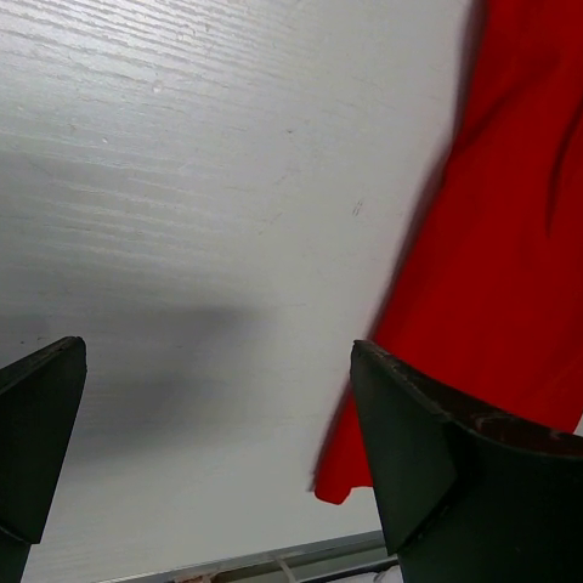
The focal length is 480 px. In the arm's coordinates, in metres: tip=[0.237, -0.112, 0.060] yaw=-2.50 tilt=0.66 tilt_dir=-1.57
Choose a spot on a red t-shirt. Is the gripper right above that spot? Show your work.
Red t-shirt: pixel (509, 244)
Going straight down, the gripper lands at: (169, 297)
Offset right in the picture: about 0.174 m
Offset up in the picture: about 0.006 m
Picture right, in the arm's axes = (cos(yaw), sin(yaw)) = (cos(-2.50), sin(-2.50)) = (-0.801, -0.598)
Picture up, in the arm's axes = (-sin(yaw), cos(yaw)) = (0.598, -0.801)
Move = offset right * picture right + offset up * picture up = 0.174 * (-0.801, -0.598) + 0.006 * (0.598, -0.801) = (-0.136, -0.109) m
New position = tip + move = (0.237, -0.112) + (-0.136, -0.109) = (0.101, -0.221) m
Distance to move = sqrt((-0.136)^2 + (-0.109)^2) = 0.174 m
Lined up (within 0.02 m)? 0.174 >= 0.02, so no
